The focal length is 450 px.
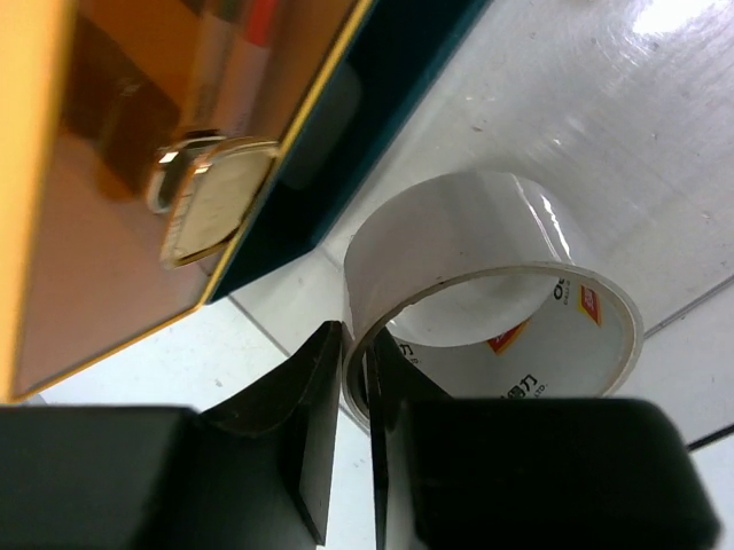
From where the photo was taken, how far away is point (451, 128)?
0.19 metres

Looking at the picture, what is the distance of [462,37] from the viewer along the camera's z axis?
0.18m

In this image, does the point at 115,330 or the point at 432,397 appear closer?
the point at 432,397

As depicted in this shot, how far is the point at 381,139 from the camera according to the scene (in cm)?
20.8

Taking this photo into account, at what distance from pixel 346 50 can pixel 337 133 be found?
9.7 cm

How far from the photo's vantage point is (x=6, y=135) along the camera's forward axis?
73mm

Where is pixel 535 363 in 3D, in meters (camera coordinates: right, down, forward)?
(0.062, 0.031, 0.167)

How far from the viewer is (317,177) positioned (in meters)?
0.23

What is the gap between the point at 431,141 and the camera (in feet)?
0.65

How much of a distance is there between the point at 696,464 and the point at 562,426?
21.4 centimetres

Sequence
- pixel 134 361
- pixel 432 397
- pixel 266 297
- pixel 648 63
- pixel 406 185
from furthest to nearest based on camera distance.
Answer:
pixel 134 361 → pixel 266 297 → pixel 406 185 → pixel 648 63 → pixel 432 397

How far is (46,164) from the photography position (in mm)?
77

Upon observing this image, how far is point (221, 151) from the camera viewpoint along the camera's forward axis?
0.09m

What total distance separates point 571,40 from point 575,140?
0.04 meters

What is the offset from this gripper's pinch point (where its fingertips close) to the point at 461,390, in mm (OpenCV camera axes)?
(41, 26, 25)

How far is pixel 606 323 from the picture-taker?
14.4 centimetres

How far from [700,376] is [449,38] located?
0.17 meters

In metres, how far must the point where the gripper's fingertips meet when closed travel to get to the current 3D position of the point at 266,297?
0.15

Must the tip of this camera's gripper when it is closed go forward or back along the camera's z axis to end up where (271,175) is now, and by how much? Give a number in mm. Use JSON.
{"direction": "back", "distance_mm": 29}

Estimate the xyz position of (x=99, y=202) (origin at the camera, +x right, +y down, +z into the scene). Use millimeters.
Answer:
(-56, -16, 92)

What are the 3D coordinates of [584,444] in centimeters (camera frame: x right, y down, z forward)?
(1.5, 1.2, 3.2)

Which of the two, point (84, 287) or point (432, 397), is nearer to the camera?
point (432, 397)

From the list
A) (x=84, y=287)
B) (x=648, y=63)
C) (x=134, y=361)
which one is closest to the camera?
(x=84, y=287)

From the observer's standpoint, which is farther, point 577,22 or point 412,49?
point 412,49

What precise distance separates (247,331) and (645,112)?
0.830 feet

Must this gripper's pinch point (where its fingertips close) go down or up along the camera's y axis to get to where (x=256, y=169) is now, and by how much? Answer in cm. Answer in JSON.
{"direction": "up", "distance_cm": 4.4}

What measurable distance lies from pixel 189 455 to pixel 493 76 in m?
0.18
